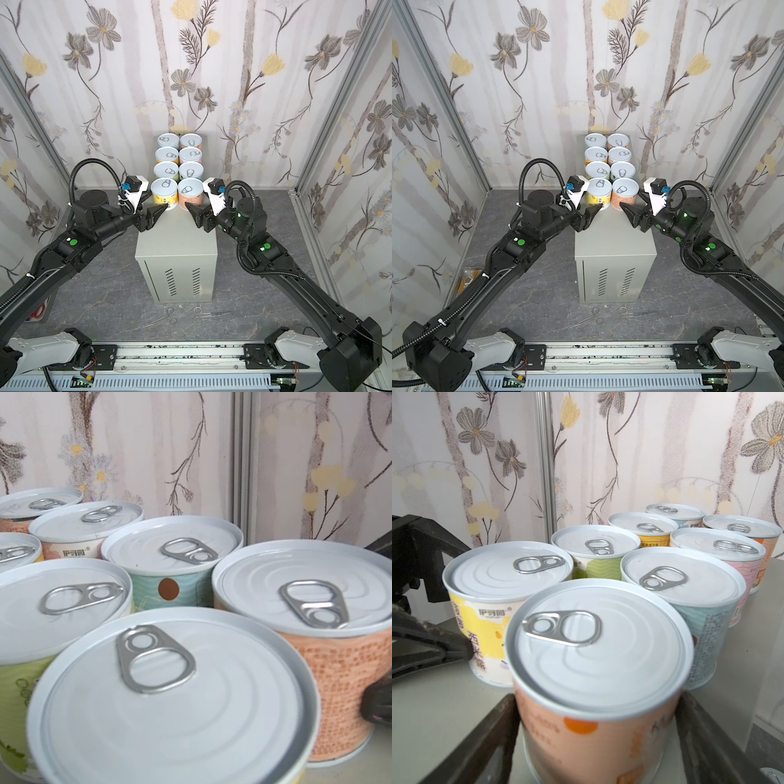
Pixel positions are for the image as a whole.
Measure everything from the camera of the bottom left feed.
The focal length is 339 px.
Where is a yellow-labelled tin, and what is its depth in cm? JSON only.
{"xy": [169, 722], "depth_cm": 8.2}
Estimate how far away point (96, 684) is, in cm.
9.4
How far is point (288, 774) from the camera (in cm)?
6.8
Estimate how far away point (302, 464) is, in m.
0.684
